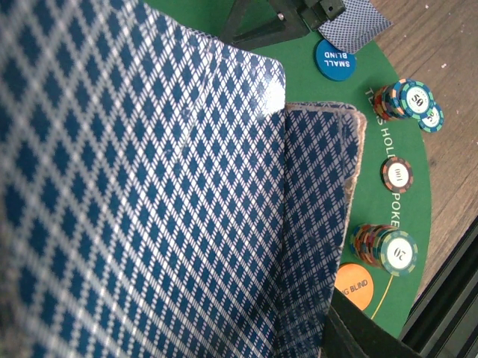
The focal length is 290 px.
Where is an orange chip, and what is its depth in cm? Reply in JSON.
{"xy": [354, 281], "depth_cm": 29.1}
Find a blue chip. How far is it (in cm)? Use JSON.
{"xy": [337, 65], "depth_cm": 31.5}
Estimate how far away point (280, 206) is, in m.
0.07
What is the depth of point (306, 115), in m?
0.06
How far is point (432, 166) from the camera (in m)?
0.34
